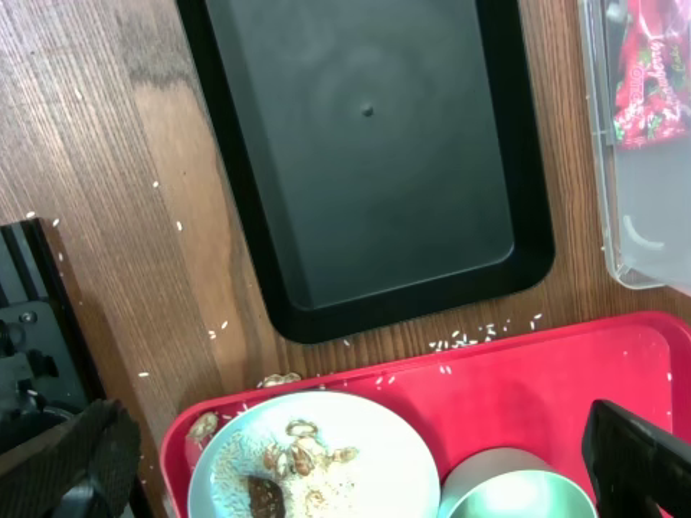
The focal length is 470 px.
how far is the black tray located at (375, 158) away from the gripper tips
24.5 centimetres

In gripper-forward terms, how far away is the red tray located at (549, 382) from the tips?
21.4 centimetres

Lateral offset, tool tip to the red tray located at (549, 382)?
Right: 14.7 centimetres

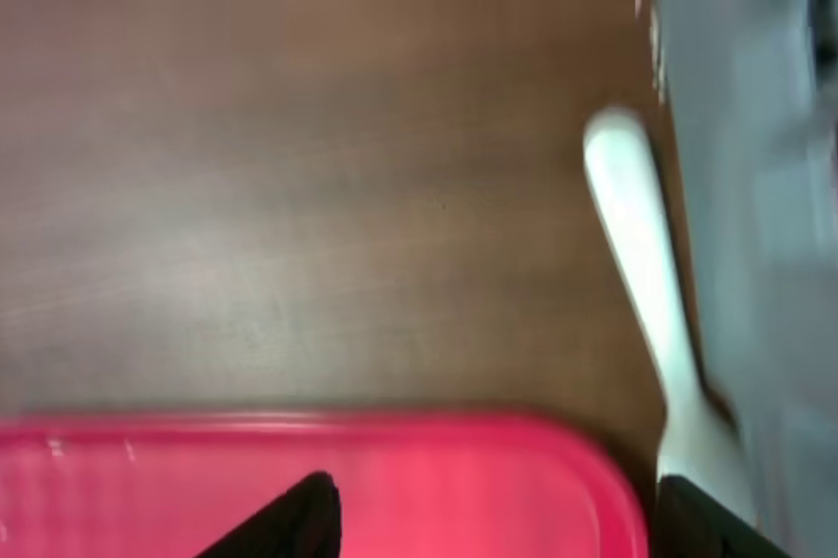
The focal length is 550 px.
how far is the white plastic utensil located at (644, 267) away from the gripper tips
12.2 centimetres

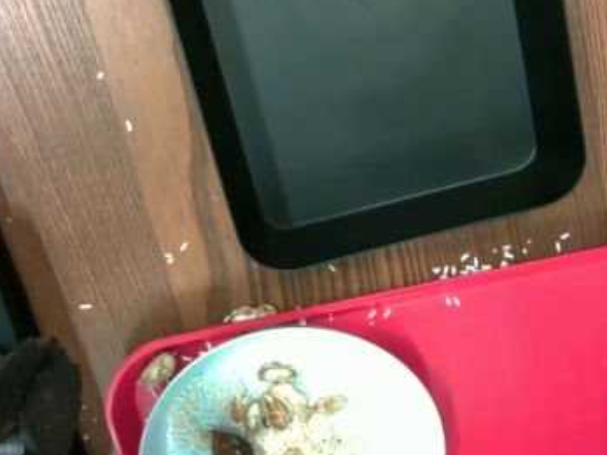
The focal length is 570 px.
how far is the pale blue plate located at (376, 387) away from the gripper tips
27.6 centimetres

